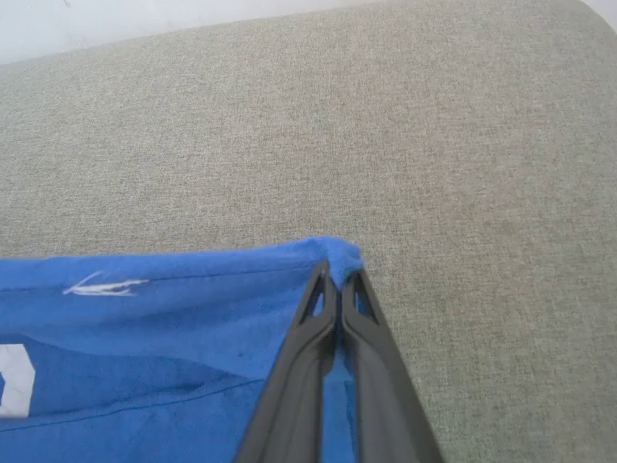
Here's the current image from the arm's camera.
what is distance between the garment at pixel [102, 368] and the point at [230, 158]
Use a full sentence.

The direct distance between the garment at pixel [102, 368] and the point at [230, 158] works out to 13.6 cm.

Is the point at [463, 146] further away from the camera than the garment at pixel [102, 368]? Write 1 for yes and 0 for no.

1

Tell me how far into the scene the point at [435, 385] sits, measured from the camera. Use a full sentence.

The point at [435, 385] has a depth from the camera of 15.6 cm.

What distance is the point at [17, 217] from the camera at? Use a full sentence.

The distance between the camera and the point at [17, 217] comes out to 24.1 cm.

how far is it the point at [434, 105] to the point at [594, 79]
Use a full sentence.

Measured point to point, the point at [434, 105] and the point at [594, 79] are 12.1 cm apart.

between the point at [470, 219] and the point at [434, 105] which is further from camera
Use a full sentence.

Measured from the camera, the farther of the point at [470, 219] and the point at [434, 105] is the point at [434, 105].

Say the depth of the point at [230, 158]. Use a full sentence.

The distance between the lens and the point at [230, 158] is 23.0 cm.

Depth to the point at [594, 79], please. Use a full sentence.

The depth of the point at [594, 79] is 22.3 cm.

